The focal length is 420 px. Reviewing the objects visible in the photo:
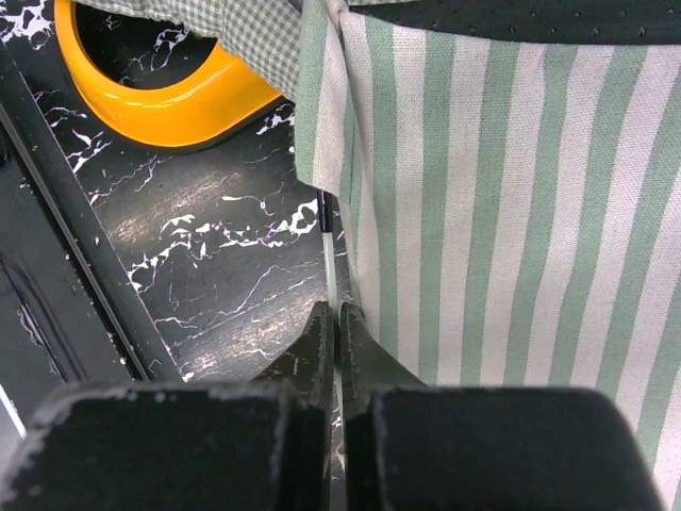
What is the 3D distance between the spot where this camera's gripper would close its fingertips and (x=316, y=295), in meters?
0.246

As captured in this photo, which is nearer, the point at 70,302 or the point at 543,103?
the point at 543,103

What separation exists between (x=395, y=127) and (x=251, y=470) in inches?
4.91

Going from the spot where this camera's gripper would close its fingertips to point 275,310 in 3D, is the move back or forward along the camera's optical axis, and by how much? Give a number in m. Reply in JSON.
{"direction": "forward", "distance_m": 0.245}

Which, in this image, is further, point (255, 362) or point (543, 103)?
point (255, 362)

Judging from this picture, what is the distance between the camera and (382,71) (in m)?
0.129

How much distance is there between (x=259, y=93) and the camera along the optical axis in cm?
37.0

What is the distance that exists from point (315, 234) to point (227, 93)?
145 mm

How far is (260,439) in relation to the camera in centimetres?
3.3

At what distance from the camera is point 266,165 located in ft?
1.274

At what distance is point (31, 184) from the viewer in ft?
1.308

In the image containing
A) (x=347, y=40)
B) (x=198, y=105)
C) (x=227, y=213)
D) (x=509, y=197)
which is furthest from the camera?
(x=227, y=213)

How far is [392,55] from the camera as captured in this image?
5.00 inches

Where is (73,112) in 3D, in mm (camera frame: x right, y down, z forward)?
(-258, -141, 393)

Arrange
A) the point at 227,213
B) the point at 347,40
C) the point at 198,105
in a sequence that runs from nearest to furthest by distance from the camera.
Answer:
the point at 347,40
the point at 198,105
the point at 227,213

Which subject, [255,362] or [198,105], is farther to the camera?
[255,362]

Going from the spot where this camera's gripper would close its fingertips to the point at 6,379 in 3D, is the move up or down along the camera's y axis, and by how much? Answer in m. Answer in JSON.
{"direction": "down", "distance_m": 0.097}

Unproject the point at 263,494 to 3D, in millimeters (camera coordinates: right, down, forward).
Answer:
(-7, 19, 34)

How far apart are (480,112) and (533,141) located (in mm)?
21

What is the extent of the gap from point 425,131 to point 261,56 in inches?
8.19

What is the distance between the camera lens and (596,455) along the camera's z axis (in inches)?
1.23

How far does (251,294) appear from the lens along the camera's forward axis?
15.54 inches

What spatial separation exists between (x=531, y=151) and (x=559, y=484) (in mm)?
132

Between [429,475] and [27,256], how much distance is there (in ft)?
1.590

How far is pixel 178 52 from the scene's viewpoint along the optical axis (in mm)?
386

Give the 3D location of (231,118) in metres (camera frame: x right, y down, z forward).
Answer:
(-0.103, -0.129, 0.379)

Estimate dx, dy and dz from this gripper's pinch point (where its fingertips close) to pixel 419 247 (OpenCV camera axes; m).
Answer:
(0.030, -0.024, 0.008)
